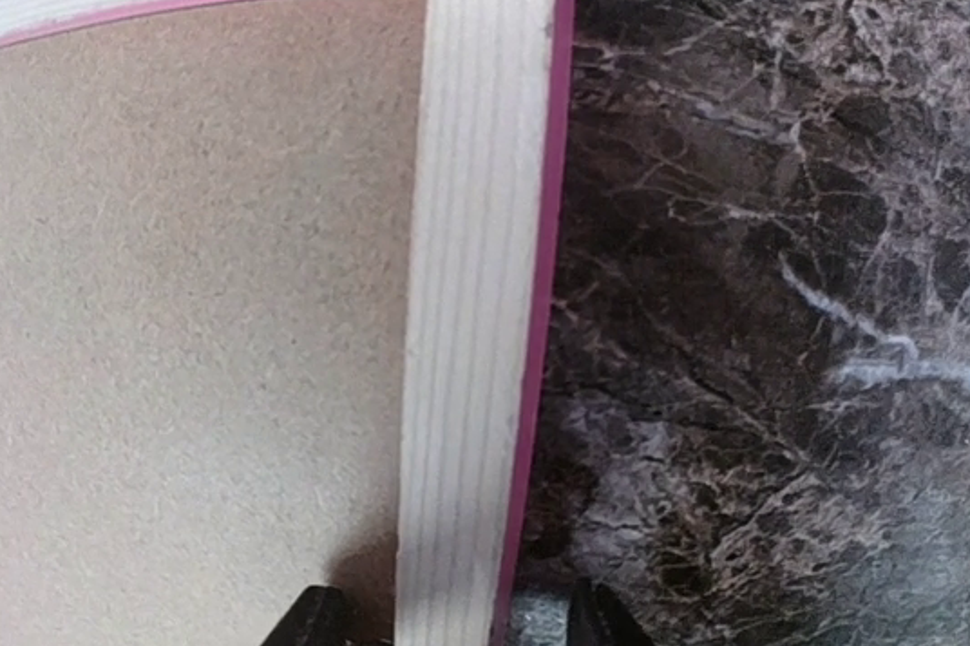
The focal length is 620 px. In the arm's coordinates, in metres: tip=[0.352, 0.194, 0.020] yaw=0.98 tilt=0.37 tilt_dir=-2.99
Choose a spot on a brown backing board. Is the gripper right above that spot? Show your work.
Brown backing board: at (152, 254)
Going straight down, the gripper lands at: (458, 614)
Offset right in the picture: about -0.053 m
Offset up in the picture: about 0.058 m
Picture right, in the arm's axes = (cos(yaw), sin(yaw)) = (cos(0.98), sin(0.98)) = (0.557, 0.830)
Picture up, in the arm's axes = (-sin(yaw), cos(yaw)) = (-0.830, 0.557)
Move = offset right * picture right + offset up * picture up = -0.053 * (0.557, 0.830) + 0.058 * (-0.830, 0.557) = (-0.078, -0.012) m
New position = tip + move = (0.352, 0.194) + (-0.078, -0.012) = (0.274, 0.182) m
Length of the move = sqrt((-0.078)^2 + (-0.012)^2) = 0.079 m
Lined up (within 0.02 m)? 0.079 >= 0.02, so no
